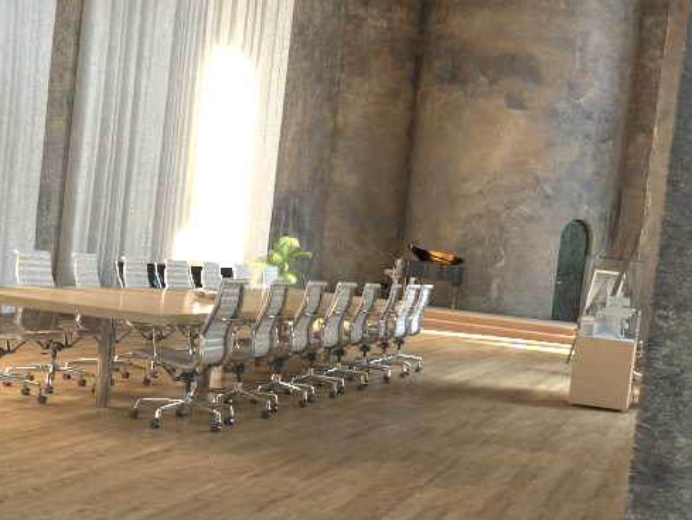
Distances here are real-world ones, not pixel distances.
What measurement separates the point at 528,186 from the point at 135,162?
10.8 m

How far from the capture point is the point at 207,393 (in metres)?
10.4

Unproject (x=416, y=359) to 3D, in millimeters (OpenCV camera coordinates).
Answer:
(840, 1178, 14749)

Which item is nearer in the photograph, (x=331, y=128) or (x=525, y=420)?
(x=525, y=420)

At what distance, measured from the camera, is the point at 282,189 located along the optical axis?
25.4 meters

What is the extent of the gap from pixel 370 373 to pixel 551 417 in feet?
9.63

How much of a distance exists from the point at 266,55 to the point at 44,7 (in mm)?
7866

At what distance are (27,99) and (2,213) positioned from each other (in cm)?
143

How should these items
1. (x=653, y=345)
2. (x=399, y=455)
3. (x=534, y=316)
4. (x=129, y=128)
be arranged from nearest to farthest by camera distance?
(x=653, y=345)
(x=399, y=455)
(x=129, y=128)
(x=534, y=316)

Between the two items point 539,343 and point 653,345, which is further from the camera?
point 539,343

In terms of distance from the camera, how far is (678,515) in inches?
220

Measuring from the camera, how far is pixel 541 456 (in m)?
8.68

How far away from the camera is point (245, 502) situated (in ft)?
20.2

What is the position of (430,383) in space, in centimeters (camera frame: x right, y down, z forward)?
(91, 132, 1328)

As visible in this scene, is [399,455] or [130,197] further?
[130,197]

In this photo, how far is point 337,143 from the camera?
93.2 ft

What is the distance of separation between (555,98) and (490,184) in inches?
91.8

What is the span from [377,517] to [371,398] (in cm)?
514

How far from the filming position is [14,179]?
616 inches

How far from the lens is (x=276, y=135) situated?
2428 cm

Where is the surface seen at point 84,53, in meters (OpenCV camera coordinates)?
(-3.39, -2.68, 17.13)

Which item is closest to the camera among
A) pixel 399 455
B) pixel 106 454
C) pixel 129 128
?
pixel 106 454

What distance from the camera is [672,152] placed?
564cm
